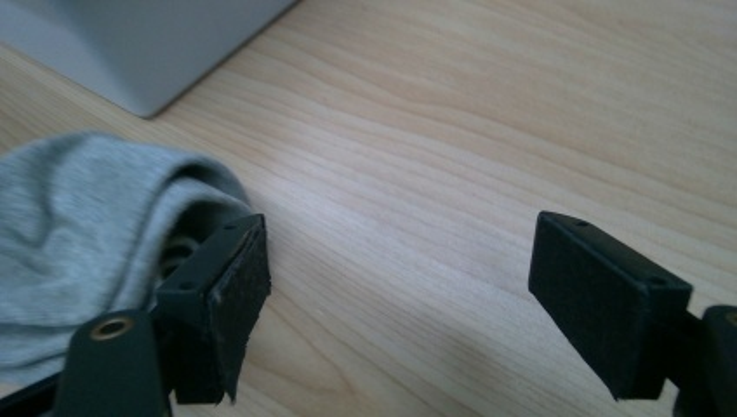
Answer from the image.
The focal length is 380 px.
Using depth, how far is the point at [597, 398] from the point at [489, 251]?
5.6 cm

Say which is nearer to the lens: the point at [597, 398] or the point at [489, 251].
the point at [597, 398]

From the point at [503, 247], how far is the point at [339, 61]?
12.6 cm

quick q: the point at [637, 268] under 5 cm from the cam? True or false?
false

Distance of the point at [113, 66] from the lens?
15.3 cm

Please estimate how far the point at [637, 268] lies from the point at [666, 336].
1.2 cm

depth of the point at [339, 61]
19.9 cm

What distance is the point at [666, 336] from the camera at?
6.2 cm

